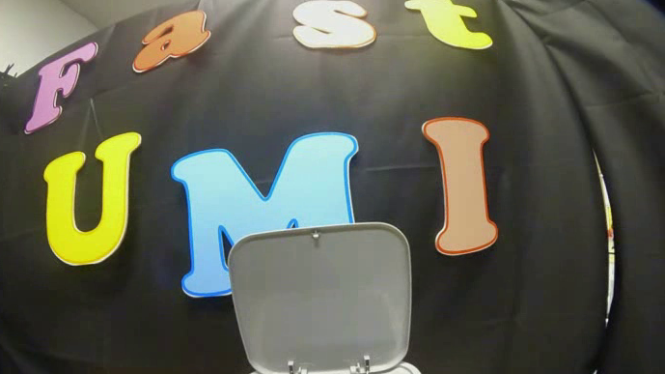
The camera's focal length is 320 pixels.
[request] Which is at less depth: the spot at pixel column 346, row 174 or the spot at pixel column 345, row 280?
[reply] The spot at pixel column 345, row 280.
[request] For this image, determine the depth of the spot at pixel column 80, row 149. [mm]
[reply] 550 mm.
[request] What's the spatial distance between the spot at pixel column 345, row 280 and the spot at pixel column 466, row 144 (mm)?
[reply] 417 mm.
[request] How much more distant than the spot at pixel column 332, row 261 is the spot at pixel column 176, row 301 (mm)?
[reply] 192 mm.
[request] how far away is the spot at pixel column 519, row 131 from the camera in this shot
[mm]
[reply] 575 mm.
[request] Estimate the distance between the camera and the spot at pixel column 466, row 144. [mm]
[reply] 560 mm.
